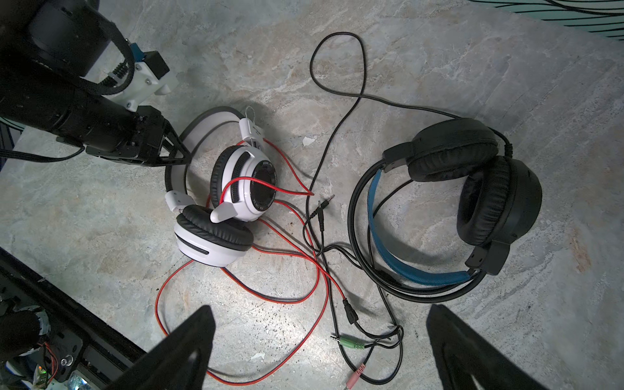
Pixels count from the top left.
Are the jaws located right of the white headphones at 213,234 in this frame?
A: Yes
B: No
A
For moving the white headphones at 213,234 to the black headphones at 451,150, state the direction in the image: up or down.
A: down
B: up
B
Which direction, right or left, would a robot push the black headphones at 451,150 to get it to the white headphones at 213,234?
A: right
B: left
B
